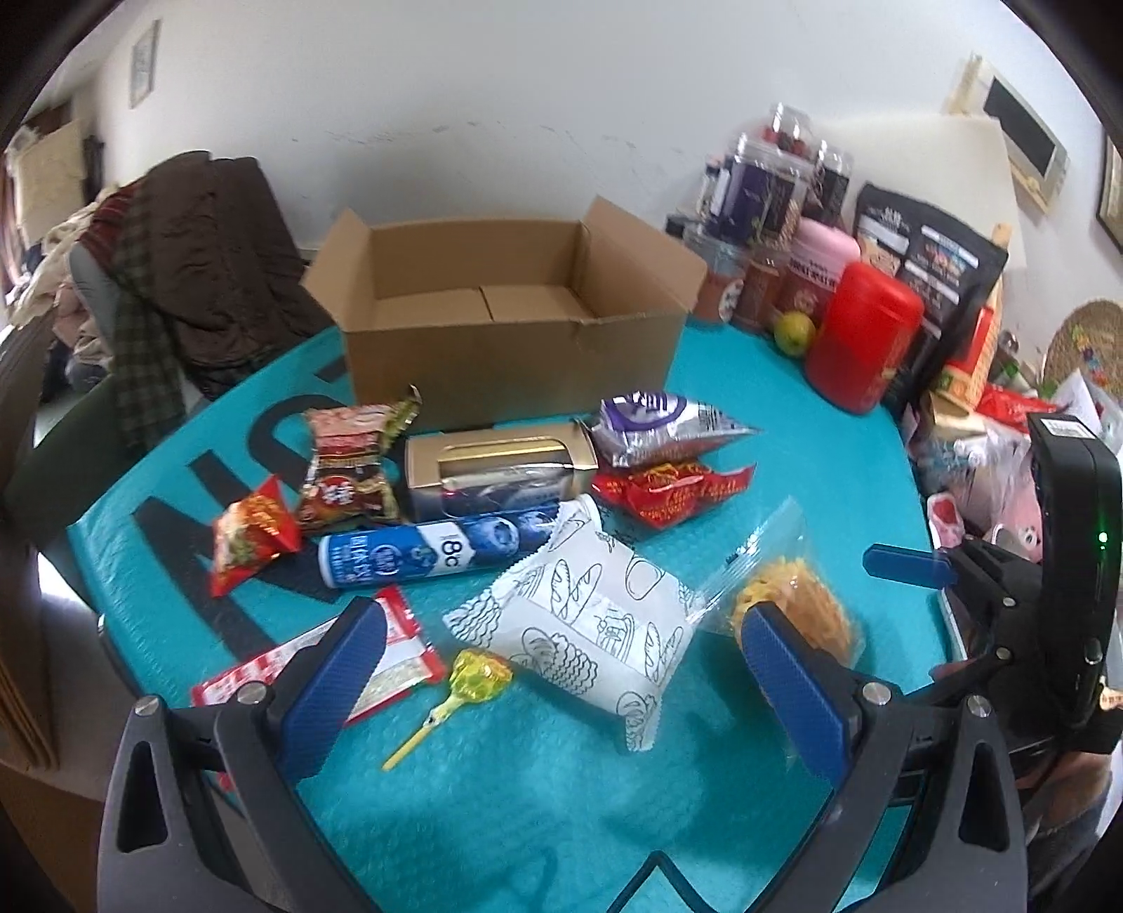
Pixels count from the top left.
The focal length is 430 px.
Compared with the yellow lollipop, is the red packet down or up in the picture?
Up

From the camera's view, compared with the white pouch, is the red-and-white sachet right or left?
Left

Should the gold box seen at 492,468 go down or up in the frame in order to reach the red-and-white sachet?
Down

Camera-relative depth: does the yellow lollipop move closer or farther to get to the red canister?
Farther

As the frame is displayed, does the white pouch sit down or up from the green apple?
Down

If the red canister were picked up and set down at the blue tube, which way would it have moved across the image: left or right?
Left

